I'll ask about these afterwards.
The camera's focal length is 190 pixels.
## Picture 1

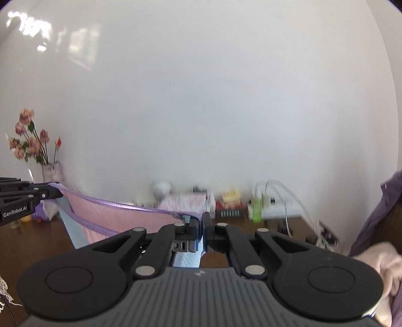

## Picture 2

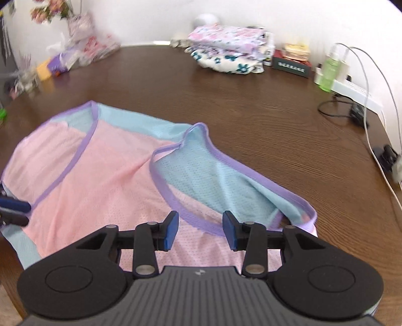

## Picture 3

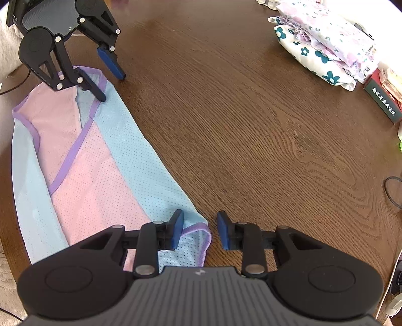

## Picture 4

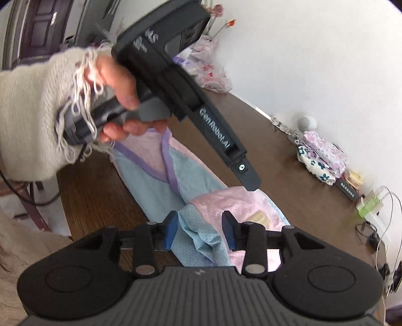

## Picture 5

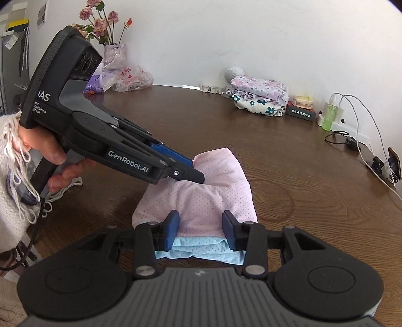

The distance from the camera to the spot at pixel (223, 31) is 61.9 cm.
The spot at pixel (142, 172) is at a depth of 13.8 cm.
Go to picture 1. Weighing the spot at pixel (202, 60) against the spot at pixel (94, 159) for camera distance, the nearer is the spot at pixel (202, 60).
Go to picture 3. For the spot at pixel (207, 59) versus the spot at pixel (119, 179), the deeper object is the spot at pixel (207, 59).
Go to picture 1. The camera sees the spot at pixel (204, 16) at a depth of 62.4 cm.
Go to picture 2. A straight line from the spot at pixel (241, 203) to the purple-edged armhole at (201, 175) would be 5.5 cm long.
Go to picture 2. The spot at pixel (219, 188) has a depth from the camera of 19.6 cm.
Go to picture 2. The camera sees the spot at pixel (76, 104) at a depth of 34.0 cm.
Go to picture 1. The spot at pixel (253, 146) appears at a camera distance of 72.9 cm.
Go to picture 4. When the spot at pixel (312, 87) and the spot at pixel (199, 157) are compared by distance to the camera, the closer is the spot at pixel (199, 157).
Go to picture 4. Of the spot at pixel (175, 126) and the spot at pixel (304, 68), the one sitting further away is the spot at pixel (304, 68).
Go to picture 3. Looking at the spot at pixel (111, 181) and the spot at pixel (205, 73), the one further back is the spot at pixel (205, 73).
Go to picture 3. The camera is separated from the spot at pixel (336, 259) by 5.0 cm.
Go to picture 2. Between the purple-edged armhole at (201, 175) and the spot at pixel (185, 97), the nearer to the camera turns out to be the purple-edged armhole at (201, 175).
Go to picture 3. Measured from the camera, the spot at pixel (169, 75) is 23.2 cm away.
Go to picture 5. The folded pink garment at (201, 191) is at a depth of 14.6 cm.
